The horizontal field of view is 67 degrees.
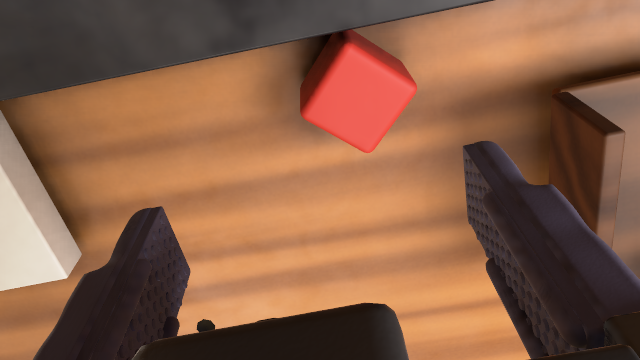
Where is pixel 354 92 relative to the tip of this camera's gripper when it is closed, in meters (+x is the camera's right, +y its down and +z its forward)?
(0.019, -0.058, 0.106)

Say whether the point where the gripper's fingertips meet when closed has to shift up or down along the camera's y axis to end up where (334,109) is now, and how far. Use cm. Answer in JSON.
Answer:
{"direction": "up", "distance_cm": 4.9}

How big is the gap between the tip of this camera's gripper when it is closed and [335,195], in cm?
19.6

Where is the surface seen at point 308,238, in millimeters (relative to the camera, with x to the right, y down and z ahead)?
(-9, 45, 372)

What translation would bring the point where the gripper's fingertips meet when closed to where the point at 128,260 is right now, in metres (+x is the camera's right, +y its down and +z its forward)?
(-0.051, 0.011, -0.027)

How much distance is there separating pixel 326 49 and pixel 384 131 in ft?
0.196

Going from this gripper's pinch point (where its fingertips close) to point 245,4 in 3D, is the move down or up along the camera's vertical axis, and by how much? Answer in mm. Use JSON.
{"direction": "up", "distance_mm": 102}

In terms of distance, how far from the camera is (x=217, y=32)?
0.261 m

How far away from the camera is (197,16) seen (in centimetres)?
25.7

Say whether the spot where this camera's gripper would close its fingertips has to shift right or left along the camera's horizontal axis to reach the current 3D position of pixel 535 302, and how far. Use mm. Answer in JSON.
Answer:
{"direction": "right", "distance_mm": 47}

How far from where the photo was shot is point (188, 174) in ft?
1.119

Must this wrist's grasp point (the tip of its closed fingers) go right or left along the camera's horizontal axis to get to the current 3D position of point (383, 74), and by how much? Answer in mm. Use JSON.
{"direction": "right", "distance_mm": 35}

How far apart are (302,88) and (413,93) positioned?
6.9 cm

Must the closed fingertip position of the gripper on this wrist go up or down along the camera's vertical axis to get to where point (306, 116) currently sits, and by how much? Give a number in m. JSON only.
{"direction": "up", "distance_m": 0.046}

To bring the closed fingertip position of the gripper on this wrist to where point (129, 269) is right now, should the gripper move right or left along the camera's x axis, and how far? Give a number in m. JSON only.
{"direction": "left", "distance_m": 0.049}

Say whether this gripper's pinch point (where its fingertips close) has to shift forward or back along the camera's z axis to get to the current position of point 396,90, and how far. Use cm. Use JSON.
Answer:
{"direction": "forward", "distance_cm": 10.6}

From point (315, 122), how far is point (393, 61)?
5.9 centimetres

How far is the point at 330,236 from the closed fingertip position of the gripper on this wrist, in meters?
0.216

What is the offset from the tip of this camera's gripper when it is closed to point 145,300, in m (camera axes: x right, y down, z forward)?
(-0.046, 0.022, -0.028)

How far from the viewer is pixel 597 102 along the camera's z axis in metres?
0.277
